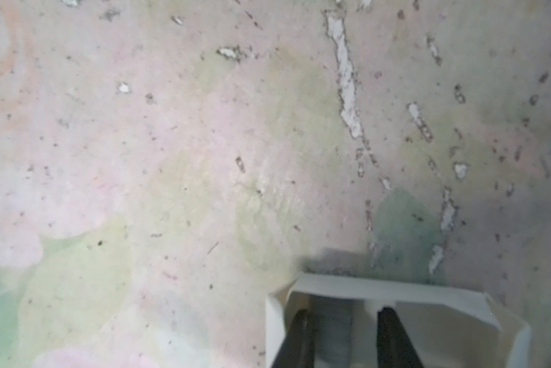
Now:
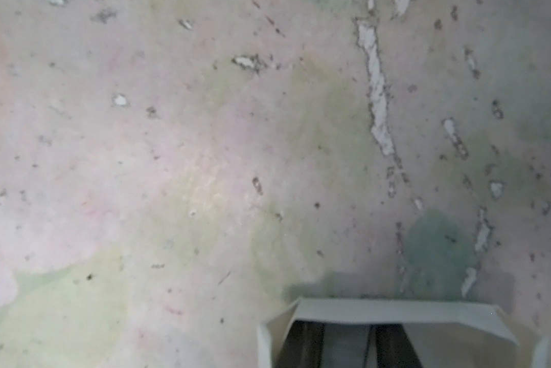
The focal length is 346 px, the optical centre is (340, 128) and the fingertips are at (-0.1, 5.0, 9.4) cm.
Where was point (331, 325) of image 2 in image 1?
[323, 298]
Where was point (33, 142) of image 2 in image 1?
[54, 124]
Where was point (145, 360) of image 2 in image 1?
[147, 319]
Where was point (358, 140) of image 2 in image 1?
[329, 123]
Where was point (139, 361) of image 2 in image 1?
[141, 319]
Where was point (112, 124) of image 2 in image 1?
[117, 108]
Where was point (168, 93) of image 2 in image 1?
[163, 82]
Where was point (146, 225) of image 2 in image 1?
[146, 199]
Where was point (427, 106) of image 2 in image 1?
[392, 91]
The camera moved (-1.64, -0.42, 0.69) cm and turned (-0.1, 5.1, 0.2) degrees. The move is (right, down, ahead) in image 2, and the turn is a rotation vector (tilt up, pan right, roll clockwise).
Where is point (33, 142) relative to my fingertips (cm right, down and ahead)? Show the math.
Match in image 1: (54, 124)
Lens distortion: small
Without the rotation = (54, 124) rotated by (0.1, -5.1, -0.2) degrees = (-2, 124)
Disparity in x = -2 − 33 = -35 px
Pixels from centre = -2 − 340 = -342 px
Depth = (focal length × move right − pixels from centre × move ahead) ÷ disparity = (346 × (-1.64) − (-342) × 0.69) ÷ (-35) = (-567.44 − (-235.98)) ÷ (-35) = -331.46 ÷ (-35) = 9.5 cm
Right of the camera = (x − centre x) × depth ÷ focal length = (33 − 340) × 9.5 ÷ 346 = -8.4 cm
Down from the camera = (y − centre y) × depth ÷ focal length = (142 − 128) × 9.5 ÷ 346 = 0.4 cm
Offset = (right, down, depth) − fingertips = (-8.4, 0.4, 9.5) − (-0.1, 5.0, 9.4) = (-8.3, -4.6, 0.1) cm
Would the fingertips close on that exact spot? no
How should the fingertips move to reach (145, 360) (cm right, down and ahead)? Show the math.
Match in image 1: (147, 319)
Lens distortion: small
Without the rotation = (147, 319) rotated by (0.1, -5.1, -0.2) degrees = (105, 330)
Disparity in x = 105 − 145 = -40 px
Pixels from centre = 105 − 340 = -235 px
Depth = (focal length × move right − pixels from centre × move ahead) ÷ disparity = (346 × (-1.64) − (-235) × 0.69) ÷ (-40) = (-567.44 − (-162.15)) ÷ (-40) = -405.29 ÷ (-40) = 10.1 cm
Right of the camera ≈ -5.7 cm
Down from the camera ≈ 6.3 cm
Offset = (right, down, depth) − fingertips = (-5.7, 6.3, 10.1) − (-0.1, 5.0, 9.4) = (-5.6, 1.3, 0.7) cm
Would the fingertips close on that exact spot? no
